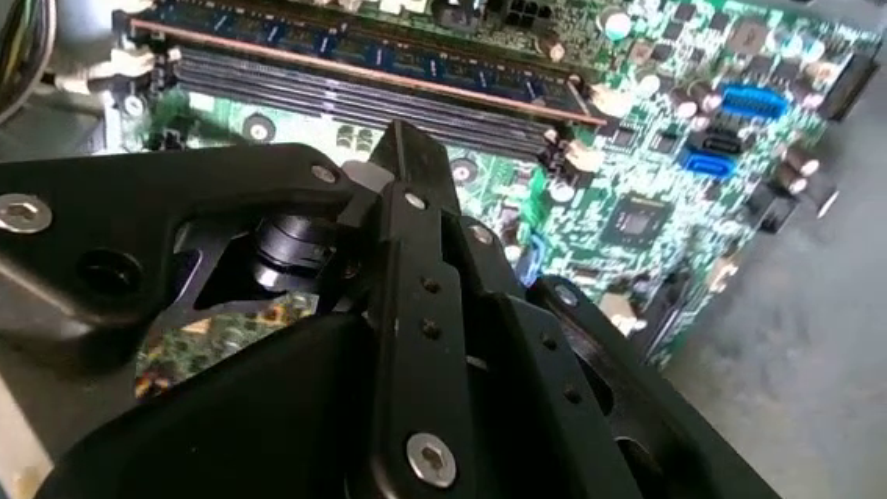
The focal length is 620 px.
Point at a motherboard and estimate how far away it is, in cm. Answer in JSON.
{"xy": [603, 114], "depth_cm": 18.9}
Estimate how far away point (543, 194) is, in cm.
23.4
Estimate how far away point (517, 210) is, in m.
0.237
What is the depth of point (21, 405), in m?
0.060
